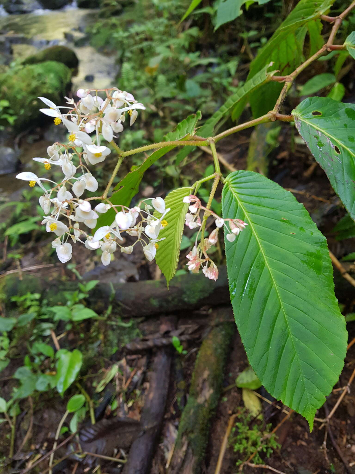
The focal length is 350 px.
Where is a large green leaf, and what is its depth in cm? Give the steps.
Pixel: (282, 292)
Edge pixels: (252, 173), (311, 429)
Span in pixels = √((311 − 252)² + (429 − 173)²) = 263 px
Real span ≈ 21.7 cm
Depth = focal length × real span / span in pixels = 350 × 21.7 / 263 = 28.9 cm
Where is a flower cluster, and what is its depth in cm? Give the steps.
Pixel: (84, 179)
Edge pixels: (78, 90), (104, 264)
Span in pixels = √((104 − 78)² + (264 − 90)²) = 176 px
Real span ≈ 15.1 cm
Depth = focal length × real span / span in pixels = 350 × 15.1 / 176 = 30.0 cm
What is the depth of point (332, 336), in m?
0.279
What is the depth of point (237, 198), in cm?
30.9
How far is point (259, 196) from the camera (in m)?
0.305
